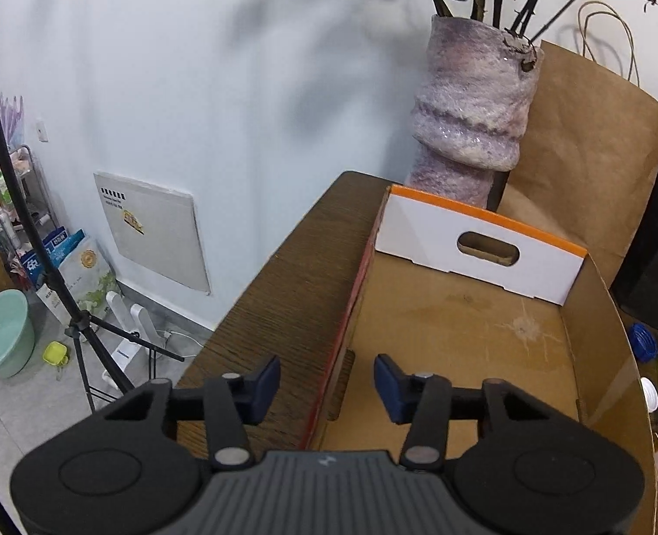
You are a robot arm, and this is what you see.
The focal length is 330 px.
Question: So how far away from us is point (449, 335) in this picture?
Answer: 25 centimetres

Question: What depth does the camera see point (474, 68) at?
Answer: 23 centimetres

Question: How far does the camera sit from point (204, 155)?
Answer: 58 centimetres

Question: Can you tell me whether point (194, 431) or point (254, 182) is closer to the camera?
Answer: Point (194, 431)

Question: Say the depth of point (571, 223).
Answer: 32 centimetres

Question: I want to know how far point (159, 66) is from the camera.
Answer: 48 centimetres

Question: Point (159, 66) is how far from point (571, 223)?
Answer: 73 centimetres

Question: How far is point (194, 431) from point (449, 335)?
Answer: 21 centimetres

